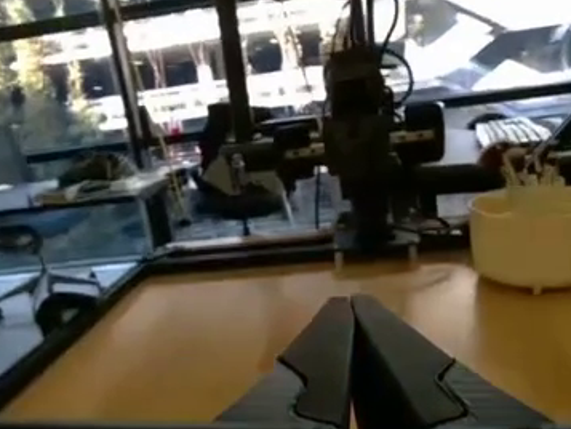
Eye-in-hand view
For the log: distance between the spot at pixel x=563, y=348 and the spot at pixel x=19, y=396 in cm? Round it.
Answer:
53
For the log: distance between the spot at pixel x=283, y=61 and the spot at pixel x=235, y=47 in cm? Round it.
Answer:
197
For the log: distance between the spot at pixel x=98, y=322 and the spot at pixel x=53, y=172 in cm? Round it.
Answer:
309
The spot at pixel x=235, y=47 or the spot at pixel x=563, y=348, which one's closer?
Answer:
spot at pixel x=563, y=348
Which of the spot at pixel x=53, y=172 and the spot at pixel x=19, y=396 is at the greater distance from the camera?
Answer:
spot at pixel x=53, y=172
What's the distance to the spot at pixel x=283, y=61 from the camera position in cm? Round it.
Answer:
308
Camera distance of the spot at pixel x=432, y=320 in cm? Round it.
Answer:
55
